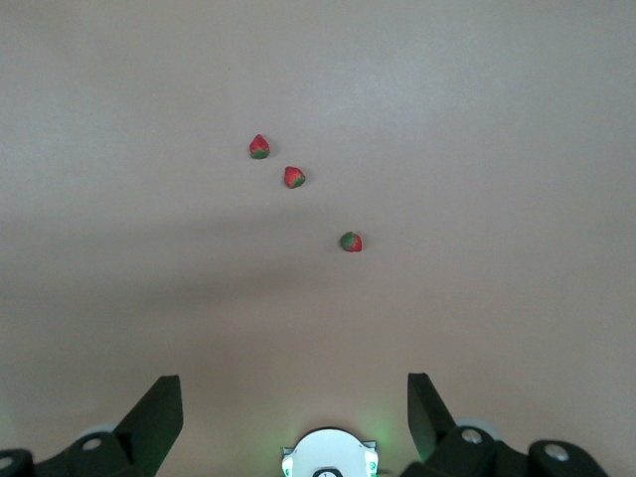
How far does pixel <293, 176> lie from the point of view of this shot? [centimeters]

61.6 centimeters

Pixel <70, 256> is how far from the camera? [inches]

26.6 inches

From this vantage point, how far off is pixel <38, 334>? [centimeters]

71.3 centimeters

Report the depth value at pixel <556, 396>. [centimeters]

73.5 centimeters

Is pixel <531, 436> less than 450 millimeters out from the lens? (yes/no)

no

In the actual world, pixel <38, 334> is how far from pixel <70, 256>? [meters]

0.173 meters

